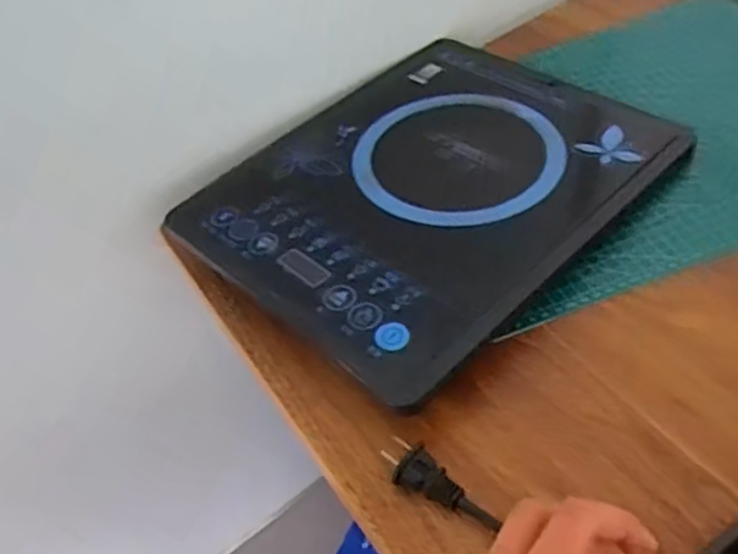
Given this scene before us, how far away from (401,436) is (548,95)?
1.147ft

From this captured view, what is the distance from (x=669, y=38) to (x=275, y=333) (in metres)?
0.493

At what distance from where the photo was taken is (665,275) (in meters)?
0.507

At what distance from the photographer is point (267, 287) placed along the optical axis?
510 mm

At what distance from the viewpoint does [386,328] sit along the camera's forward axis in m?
0.466

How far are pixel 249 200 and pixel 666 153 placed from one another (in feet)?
1.084

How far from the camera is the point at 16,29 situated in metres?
0.545

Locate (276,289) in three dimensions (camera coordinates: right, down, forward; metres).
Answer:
(-0.066, 0.009, 0.508)

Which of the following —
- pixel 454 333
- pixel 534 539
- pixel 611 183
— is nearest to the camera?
pixel 534 539

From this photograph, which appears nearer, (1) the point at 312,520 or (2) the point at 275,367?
(2) the point at 275,367

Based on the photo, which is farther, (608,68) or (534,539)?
(608,68)

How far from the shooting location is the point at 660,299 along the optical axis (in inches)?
19.26

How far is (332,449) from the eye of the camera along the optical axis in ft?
1.499

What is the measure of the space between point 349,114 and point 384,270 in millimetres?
195

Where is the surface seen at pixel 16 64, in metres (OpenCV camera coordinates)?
(-0.284, -0.172, 0.573)

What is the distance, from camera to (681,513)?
0.395 metres

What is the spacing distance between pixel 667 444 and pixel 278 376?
254 mm

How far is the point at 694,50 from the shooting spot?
67.6cm

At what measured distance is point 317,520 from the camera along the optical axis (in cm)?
113.2

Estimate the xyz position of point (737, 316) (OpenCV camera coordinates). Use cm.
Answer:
(24.2, 2.6, 47.2)

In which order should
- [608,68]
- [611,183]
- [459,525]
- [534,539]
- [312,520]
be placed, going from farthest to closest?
[312,520], [608,68], [611,183], [459,525], [534,539]

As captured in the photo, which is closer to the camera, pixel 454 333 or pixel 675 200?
pixel 454 333

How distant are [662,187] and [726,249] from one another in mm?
73
